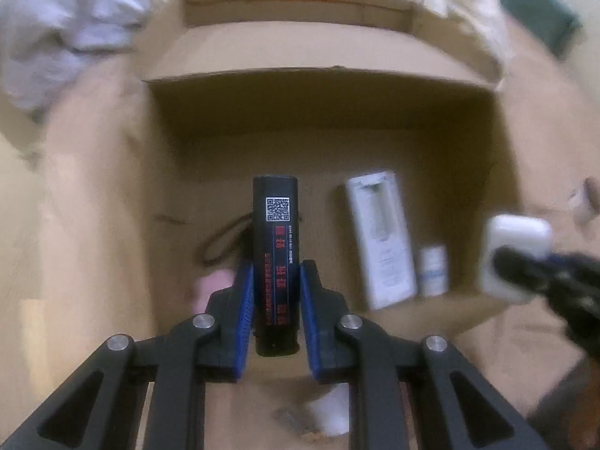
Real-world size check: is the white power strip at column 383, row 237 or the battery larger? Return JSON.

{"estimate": "white power strip"}

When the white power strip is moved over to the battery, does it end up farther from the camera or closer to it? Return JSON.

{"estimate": "closer"}

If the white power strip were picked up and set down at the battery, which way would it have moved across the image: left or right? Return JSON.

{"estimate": "left"}

